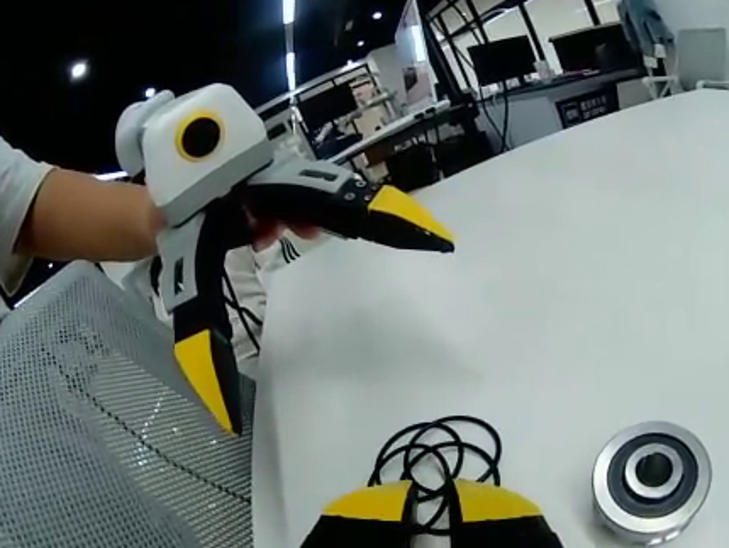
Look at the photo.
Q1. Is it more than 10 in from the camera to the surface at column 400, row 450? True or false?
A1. false

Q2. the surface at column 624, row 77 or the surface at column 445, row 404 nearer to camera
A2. The surface at column 445, row 404 is nearer.

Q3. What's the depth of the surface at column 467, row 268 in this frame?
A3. The camera is 10.9 in from the surface at column 467, row 268.

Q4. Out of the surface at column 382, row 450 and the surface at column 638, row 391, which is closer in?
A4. Pretty sure it's the surface at column 638, row 391.

